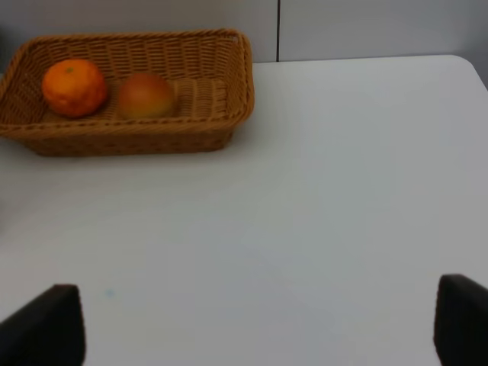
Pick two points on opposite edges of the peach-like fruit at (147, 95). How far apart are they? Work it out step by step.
Physical size ≈ 6.5 cm
Endpoints: (116, 98), (174, 93)
Apparent size = √((174 − 116)² + (98 − 93)²) = 58 px
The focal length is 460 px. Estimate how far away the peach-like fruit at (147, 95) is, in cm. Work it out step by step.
Distance = focal length × physical size / apparent size = 460 × 6.5 / 58 = 51.6 cm
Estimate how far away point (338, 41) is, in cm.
61.8
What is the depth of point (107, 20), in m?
0.59
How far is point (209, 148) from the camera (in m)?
0.52
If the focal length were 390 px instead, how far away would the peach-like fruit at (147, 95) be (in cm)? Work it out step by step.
Distance = focal length × physical size / apparent size = 390 × 6.5 / 58 = 43.7 cm
